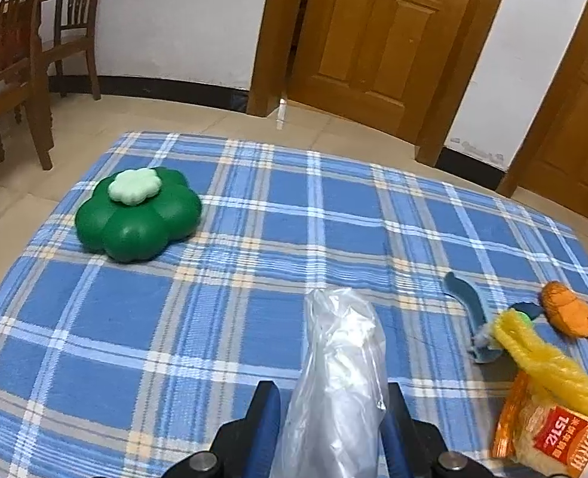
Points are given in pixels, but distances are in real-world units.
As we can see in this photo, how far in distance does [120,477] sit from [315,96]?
2.072m

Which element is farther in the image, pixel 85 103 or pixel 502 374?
pixel 85 103

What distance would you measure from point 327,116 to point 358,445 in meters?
2.016

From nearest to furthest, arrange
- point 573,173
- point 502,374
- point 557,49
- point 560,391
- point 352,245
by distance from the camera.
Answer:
point 560,391, point 502,374, point 352,245, point 557,49, point 573,173

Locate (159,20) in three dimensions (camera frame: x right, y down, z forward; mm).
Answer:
(-720, -1167, 1596)

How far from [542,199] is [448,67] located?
96.2 cm

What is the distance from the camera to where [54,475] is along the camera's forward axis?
0.405 ft

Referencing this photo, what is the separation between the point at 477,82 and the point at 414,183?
1.402 metres

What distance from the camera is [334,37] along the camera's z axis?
175.8 cm

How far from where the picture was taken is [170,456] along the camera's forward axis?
0.476ft

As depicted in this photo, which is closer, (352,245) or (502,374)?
(502,374)

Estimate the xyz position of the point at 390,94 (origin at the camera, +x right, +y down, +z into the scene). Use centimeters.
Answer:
(48.6, -78.5, 180.4)

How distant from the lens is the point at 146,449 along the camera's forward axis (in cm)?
14.6

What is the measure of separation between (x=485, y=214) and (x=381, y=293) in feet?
0.649

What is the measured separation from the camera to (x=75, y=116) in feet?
5.580

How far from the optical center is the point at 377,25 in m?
1.627

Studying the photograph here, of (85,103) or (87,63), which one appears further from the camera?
(85,103)

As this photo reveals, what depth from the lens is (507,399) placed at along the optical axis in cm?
17.3

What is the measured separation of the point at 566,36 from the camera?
1109mm

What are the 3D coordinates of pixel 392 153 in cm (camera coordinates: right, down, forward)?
(47.6, -43.1, 174.2)

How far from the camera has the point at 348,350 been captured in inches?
4.25

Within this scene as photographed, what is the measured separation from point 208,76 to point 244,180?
1.700 metres

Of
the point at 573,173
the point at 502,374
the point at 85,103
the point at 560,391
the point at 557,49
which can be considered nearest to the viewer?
the point at 560,391
